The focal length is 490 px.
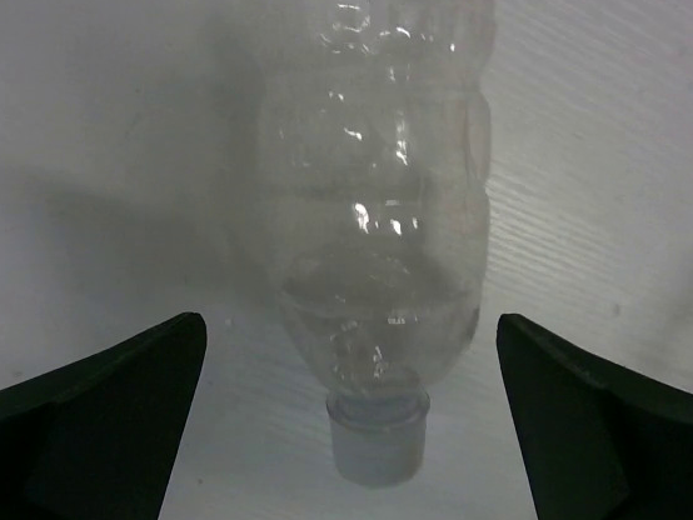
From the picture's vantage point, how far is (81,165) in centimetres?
16.5

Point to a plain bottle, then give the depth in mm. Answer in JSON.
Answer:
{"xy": [378, 214], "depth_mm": 172}

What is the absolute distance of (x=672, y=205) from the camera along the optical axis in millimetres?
175

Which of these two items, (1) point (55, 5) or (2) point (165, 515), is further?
(2) point (165, 515)

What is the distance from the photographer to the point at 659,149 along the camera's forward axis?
0.171m

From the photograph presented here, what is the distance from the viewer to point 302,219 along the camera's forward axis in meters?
0.171

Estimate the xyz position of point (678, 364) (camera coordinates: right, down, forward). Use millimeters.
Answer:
(134, 42, 188)

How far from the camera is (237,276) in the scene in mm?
174

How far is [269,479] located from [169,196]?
0.114 meters

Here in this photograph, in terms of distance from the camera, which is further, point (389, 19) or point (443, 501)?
point (443, 501)

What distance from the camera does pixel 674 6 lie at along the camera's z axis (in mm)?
162

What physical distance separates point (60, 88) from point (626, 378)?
0.178 m

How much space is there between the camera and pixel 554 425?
0.339 ft

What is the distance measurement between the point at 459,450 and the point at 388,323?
0.208 feet

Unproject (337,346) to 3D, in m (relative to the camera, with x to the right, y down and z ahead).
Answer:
(-0.003, 0.032, 0.180)

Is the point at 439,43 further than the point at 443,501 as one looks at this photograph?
No

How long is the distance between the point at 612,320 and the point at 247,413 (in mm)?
145

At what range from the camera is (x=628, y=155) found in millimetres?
171
